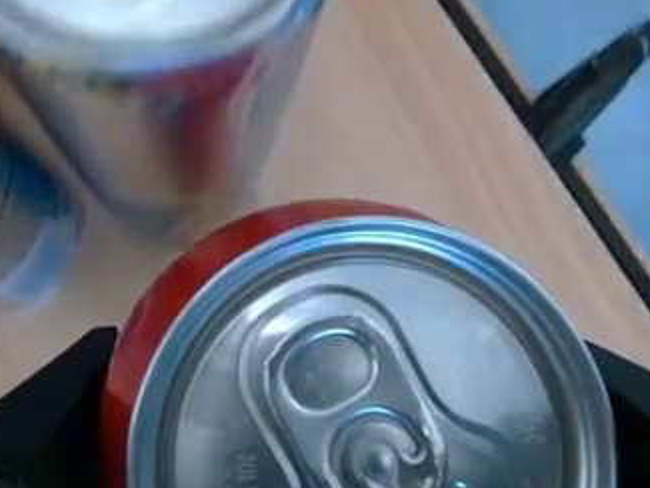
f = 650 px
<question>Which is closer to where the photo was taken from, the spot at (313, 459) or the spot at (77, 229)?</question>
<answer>the spot at (313, 459)</answer>
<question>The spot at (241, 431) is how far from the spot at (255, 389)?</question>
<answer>0.2 inches</answer>
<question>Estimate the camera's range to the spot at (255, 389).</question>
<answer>2.9 inches</answer>
